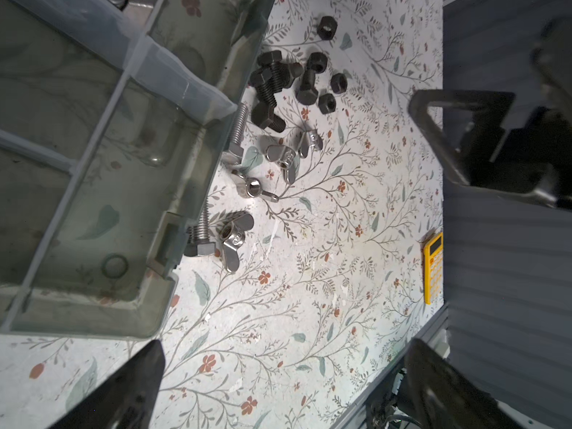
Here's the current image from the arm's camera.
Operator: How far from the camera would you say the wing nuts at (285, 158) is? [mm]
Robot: 253 mm
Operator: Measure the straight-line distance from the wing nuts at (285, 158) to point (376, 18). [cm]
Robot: 30.1 cm
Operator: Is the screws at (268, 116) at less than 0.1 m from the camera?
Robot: no
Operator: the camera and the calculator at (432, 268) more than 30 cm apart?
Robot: yes
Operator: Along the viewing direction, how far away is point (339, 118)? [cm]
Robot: 33.2 cm
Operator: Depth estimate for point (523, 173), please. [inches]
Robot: 6.2 in
